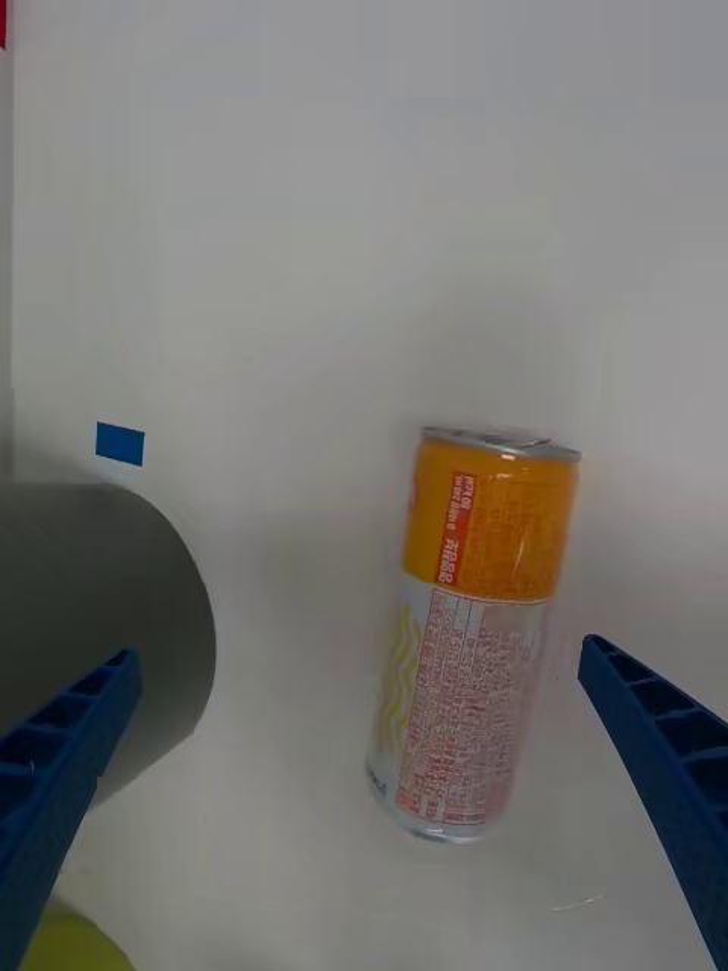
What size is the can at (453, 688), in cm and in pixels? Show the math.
Actual size ≈ 14.3 cm
Edge pixels: (425, 836), (504, 428)
Size in the image = √((504 - 425)² + (836 - 428)²) = 416 px
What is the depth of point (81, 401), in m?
0.34
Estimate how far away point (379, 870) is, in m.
0.26
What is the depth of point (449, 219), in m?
0.23
